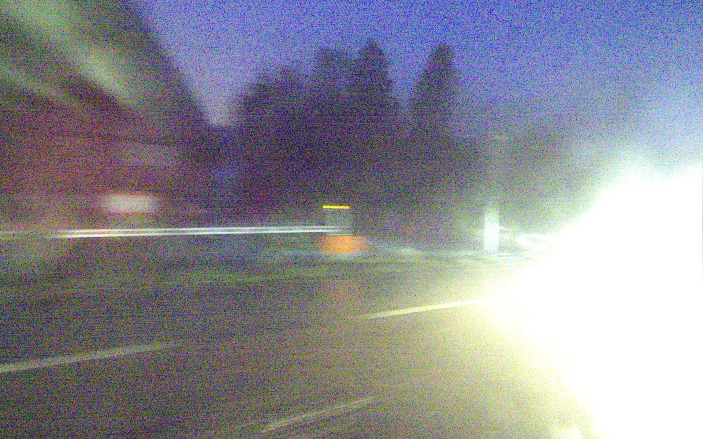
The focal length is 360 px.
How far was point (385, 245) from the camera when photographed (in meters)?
16.1

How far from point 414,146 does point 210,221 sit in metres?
16.8

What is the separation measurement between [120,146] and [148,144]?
1278 mm

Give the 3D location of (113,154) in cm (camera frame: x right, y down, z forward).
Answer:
(-1229, -333, 1839)

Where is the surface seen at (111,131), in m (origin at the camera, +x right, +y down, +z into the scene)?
(-12.61, -4.50, 18.70)

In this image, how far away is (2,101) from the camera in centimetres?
1473

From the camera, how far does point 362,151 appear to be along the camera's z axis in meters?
21.6

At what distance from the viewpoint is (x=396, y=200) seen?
20103 mm

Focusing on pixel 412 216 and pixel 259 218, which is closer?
pixel 259 218

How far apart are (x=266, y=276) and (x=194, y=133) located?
55.9ft

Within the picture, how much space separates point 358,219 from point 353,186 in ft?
5.21

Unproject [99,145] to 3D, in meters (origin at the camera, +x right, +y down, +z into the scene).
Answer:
(-12.74, -3.68, 18.05)

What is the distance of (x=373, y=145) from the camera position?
69.3 ft

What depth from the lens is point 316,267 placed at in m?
10.4

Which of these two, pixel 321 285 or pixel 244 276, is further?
pixel 321 285

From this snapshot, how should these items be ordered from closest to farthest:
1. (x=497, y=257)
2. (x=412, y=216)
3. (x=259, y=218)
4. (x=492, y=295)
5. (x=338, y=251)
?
(x=492, y=295)
(x=259, y=218)
(x=338, y=251)
(x=497, y=257)
(x=412, y=216)

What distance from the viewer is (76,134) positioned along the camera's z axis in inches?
690

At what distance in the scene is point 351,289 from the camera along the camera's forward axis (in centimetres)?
1113

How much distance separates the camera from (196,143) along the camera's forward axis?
2243 cm

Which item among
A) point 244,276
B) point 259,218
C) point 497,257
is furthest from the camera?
point 497,257

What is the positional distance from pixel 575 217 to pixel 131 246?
89.9ft

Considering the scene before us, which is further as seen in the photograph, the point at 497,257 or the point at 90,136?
the point at 90,136

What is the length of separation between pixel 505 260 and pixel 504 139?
5.01 metres
